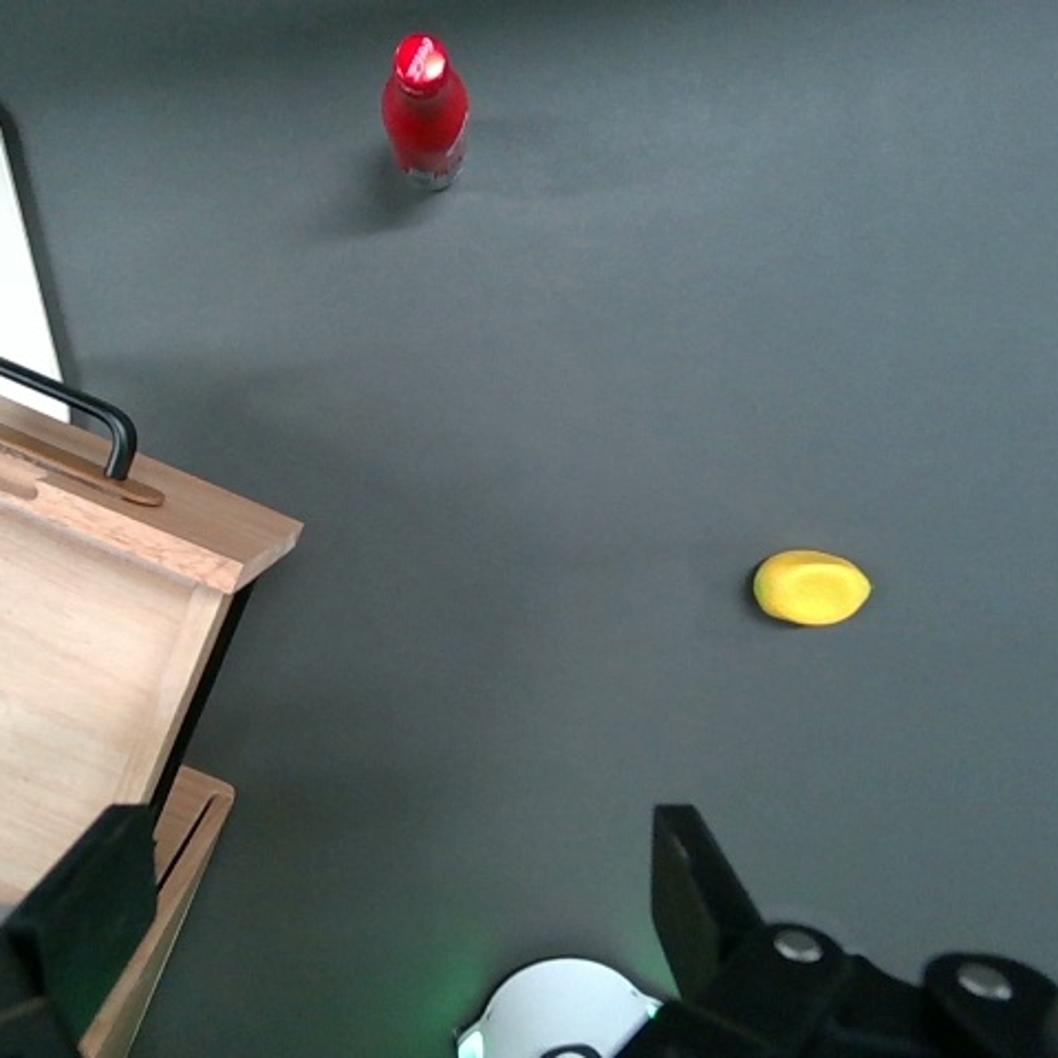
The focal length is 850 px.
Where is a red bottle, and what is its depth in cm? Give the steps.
Position in the image: (424, 98)
Edges: (382, 111), (468, 111)
Apparent size = 468 - 382 = 86 px
True size ≈ 5.0 cm
Distance = focal length * true size / apparent size = 850 * 5.0 / 86 = 49.4 cm
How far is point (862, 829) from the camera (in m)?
0.71
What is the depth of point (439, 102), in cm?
46.6
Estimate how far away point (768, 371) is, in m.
0.65
